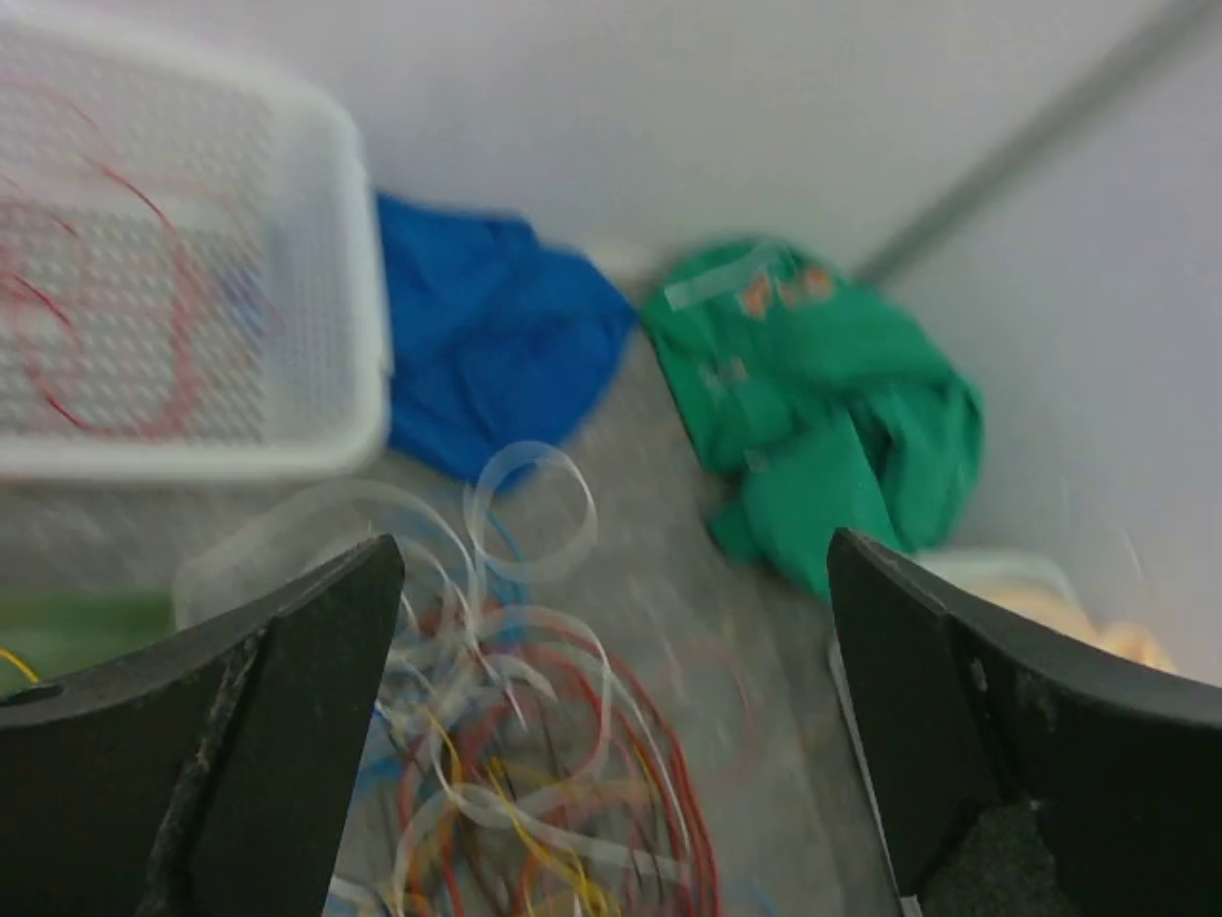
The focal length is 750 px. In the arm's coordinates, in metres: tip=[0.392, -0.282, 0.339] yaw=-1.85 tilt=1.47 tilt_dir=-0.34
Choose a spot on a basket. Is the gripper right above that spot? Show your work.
Basket: at (193, 287)
Spot straight below the gripper: (300, 791)
Error right in the picture ≈ -0.131 m
Error up in the picture ≈ 0.282 m
Picture right, in the arm's axes = (cos(yaw), sin(yaw)) = (cos(-1.85), sin(-1.85)) = (-0.276, -0.961)
Picture up, in the arm's axes = (-sin(yaw), cos(yaw)) = (0.961, -0.276)
Move = error right × picture right + error up × picture up = -0.131 × (-0.276, -0.961) + 0.282 × (0.961, -0.276) = (0.307, 0.048) m
Goal = tip + move = (0.392, -0.282) + (0.307, 0.048) = (0.699, -0.234) m
Length of the move = √(0.307² + 0.048²) = 0.311 m
Lined up (within 0.02 m)? 0.311 ≥ 0.02, so no
